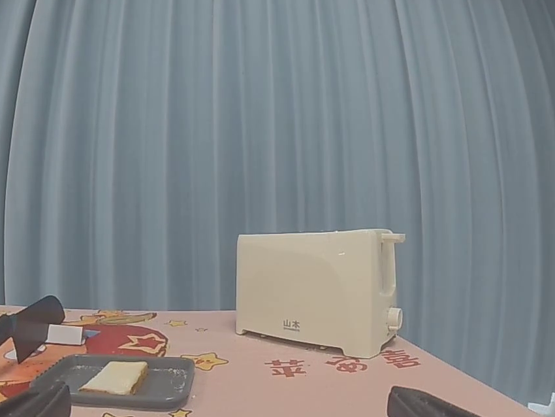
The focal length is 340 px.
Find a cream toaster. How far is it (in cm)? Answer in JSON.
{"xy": [325, 287], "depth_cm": 42.6}
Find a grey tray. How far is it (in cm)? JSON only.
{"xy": [155, 399], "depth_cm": 28.1}
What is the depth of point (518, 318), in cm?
119.3
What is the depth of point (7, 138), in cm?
121.3
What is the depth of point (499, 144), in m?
1.232
